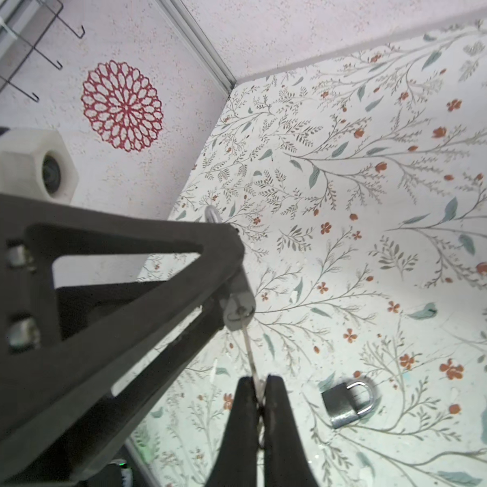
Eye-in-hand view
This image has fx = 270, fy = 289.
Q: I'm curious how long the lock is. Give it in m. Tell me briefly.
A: Maybe 0.049 m.
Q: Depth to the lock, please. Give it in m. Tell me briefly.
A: Estimated at 0.265 m.
